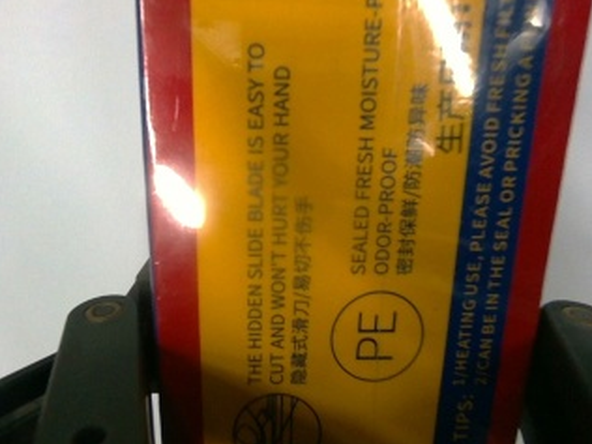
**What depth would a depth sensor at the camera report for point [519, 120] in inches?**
2.5 inches.

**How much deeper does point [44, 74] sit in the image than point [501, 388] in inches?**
4.4 inches.

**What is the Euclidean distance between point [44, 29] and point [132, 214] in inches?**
3.9 inches.

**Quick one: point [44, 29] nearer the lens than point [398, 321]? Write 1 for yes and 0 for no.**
0

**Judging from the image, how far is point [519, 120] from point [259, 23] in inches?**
1.6 inches.

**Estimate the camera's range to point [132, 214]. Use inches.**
7.1 inches.

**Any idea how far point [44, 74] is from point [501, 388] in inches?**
8.4 inches.

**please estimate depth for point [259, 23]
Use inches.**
2.3 inches.

